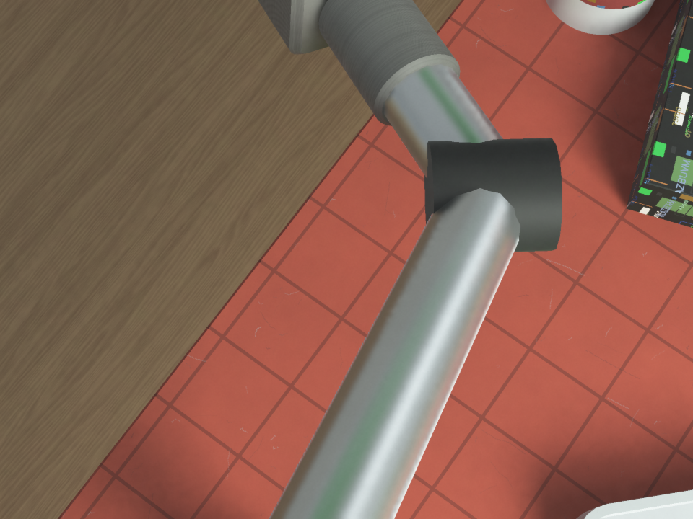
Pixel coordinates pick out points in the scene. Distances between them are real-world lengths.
- Straight-line distance, the spot at pixel 572,189 to the spot at pixel 377,497?
- around 47.6 centimeters
- Estimate the camera's range to the spot at pixel 572,189.
- around 86.1 centimeters
- What is the distance between the camera and the spot at pixel 377,497?
- around 43.1 centimeters
- What's the camera's distance to the spot at pixel 475,369?
- around 82.3 centimeters
